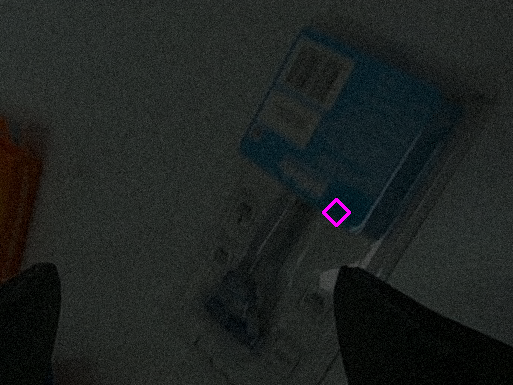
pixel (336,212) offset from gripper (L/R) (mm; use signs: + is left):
-64
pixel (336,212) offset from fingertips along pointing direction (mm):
79
